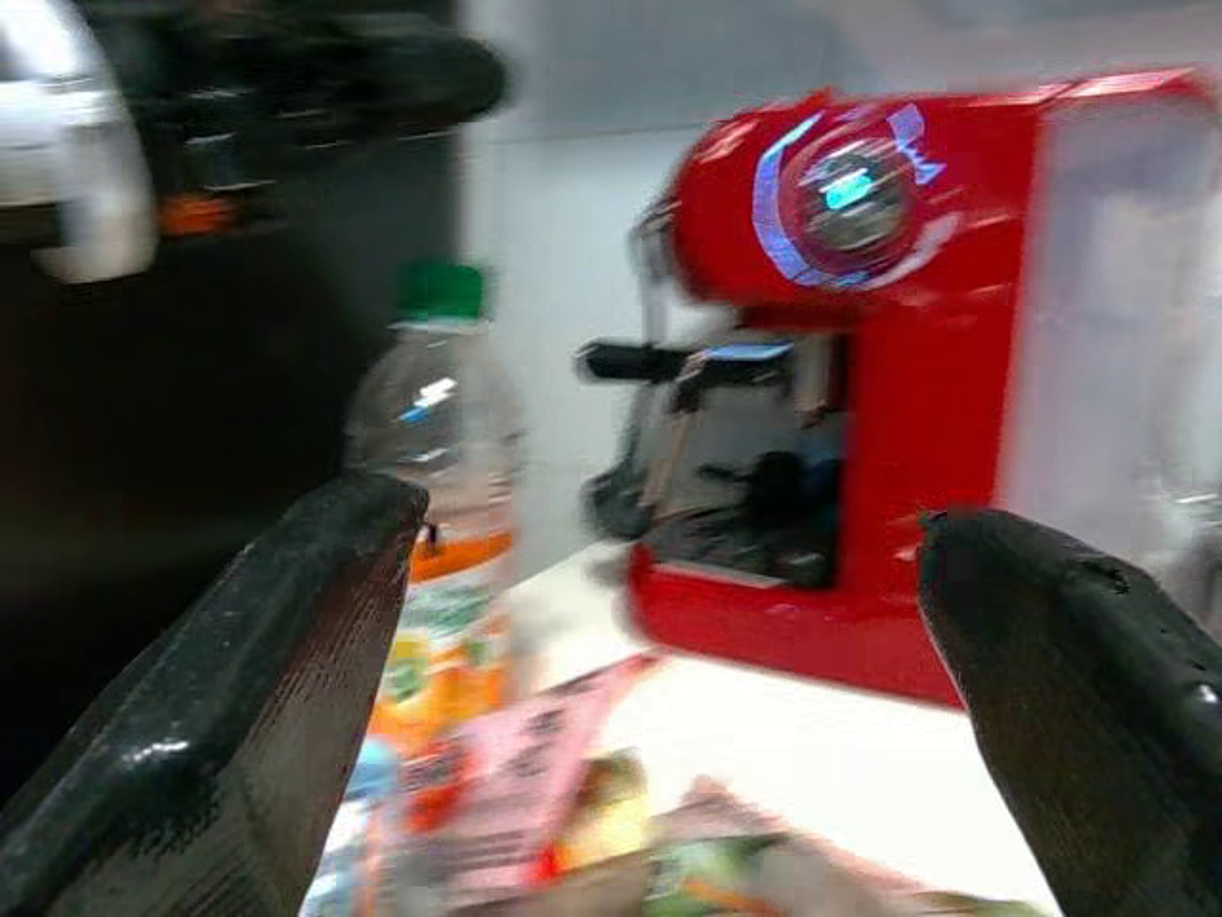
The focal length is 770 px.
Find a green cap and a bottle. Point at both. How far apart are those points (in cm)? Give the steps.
Green cap: at (440, 287), depth ≈ 24.5 cm
Bottle: at (434, 409), depth ≈ 24.2 cm
Offset across the image ≈ 3.9 cm
Depth offset = 24.5 - 24.2 = 0.3 cm
Straight-line distance = √(offset across the image² + depth offset²) = √(3.9² + 0.3²) = 3.9 cm
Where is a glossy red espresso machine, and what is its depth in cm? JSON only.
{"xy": [965, 277], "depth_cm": 33.2}
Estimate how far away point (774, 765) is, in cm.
30.4
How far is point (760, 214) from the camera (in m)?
0.362
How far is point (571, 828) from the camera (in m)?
0.146
